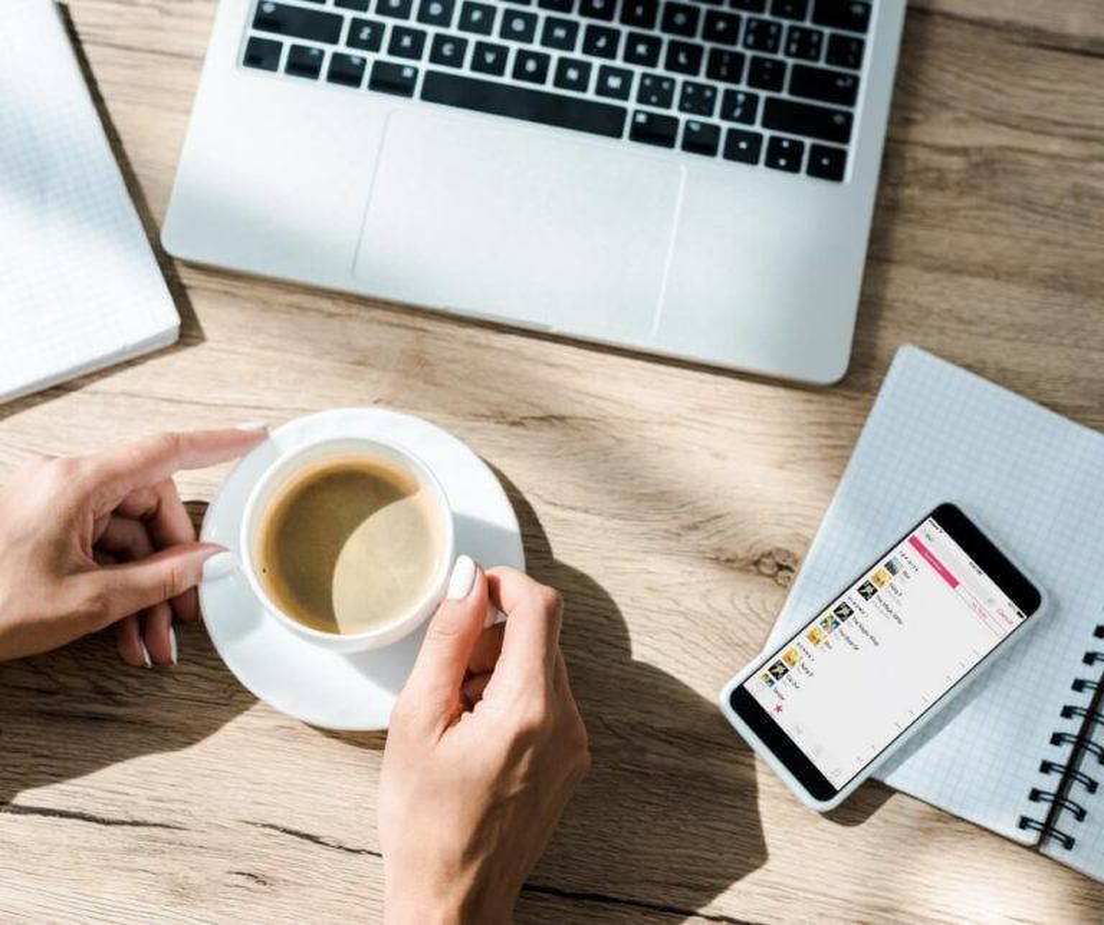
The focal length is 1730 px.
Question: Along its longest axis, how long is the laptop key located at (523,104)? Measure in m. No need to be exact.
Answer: 0.09

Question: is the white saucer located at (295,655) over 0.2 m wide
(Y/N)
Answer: N

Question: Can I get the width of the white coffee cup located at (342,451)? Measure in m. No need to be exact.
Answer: 0.09

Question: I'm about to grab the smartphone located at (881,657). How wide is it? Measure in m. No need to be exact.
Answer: 0.07

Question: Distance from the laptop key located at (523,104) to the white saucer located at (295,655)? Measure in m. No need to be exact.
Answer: 0.27

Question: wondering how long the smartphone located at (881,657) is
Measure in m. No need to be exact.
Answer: 0.14

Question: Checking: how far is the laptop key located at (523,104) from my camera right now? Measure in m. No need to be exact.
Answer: 0.80

